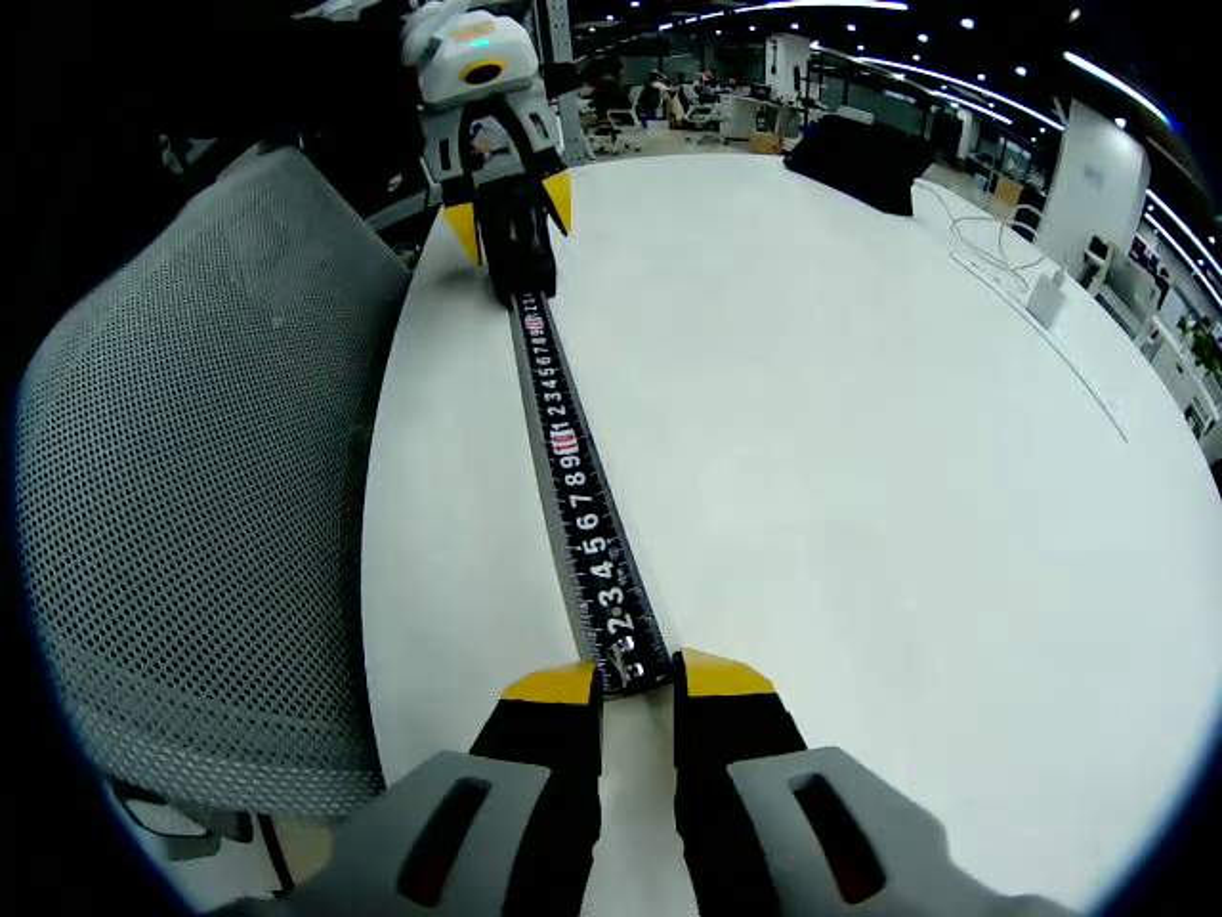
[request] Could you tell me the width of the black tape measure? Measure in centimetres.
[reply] 2.6
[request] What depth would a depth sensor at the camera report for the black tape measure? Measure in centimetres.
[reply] 13.8
